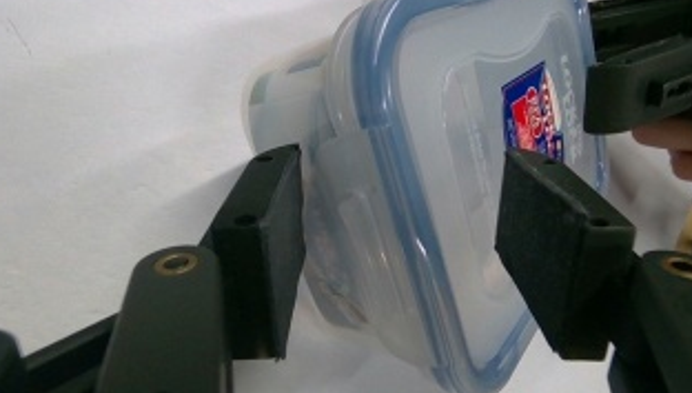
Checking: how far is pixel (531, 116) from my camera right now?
14.3 cm
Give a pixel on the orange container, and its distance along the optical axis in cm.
orange container not visible
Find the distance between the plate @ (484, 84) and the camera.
not in frame
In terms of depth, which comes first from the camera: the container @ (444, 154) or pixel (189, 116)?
the container @ (444, 154)
